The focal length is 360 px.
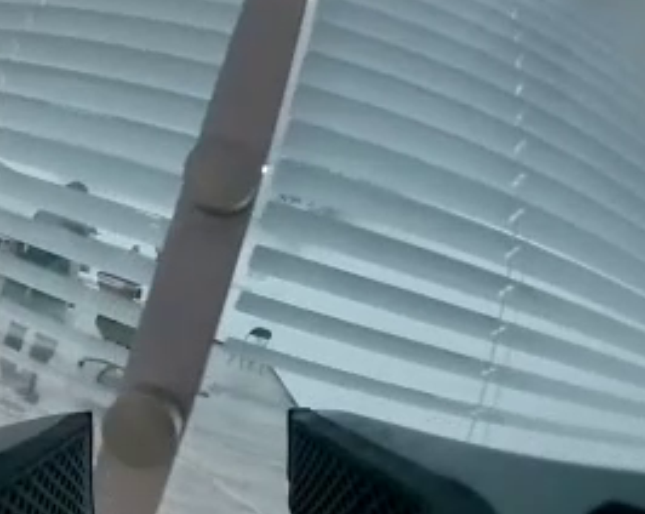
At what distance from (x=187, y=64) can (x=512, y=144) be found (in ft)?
0.694

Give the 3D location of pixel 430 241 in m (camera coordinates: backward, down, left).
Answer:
(-0.220, -0.009, -0.062)

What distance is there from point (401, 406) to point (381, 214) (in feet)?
0.354

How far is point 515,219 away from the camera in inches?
9.35

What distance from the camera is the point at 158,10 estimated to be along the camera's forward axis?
0.606ft

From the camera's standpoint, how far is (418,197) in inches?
8.62

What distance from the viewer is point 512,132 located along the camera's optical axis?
241mm

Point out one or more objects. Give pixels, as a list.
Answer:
- post (255,83)

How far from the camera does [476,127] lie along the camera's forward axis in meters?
0.233

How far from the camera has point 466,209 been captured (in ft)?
0.747

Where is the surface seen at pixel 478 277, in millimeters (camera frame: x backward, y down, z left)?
(-228, 12, -94)

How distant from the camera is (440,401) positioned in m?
0.217

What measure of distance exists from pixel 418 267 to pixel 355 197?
2.10 inches

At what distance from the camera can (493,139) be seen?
0.775 feet
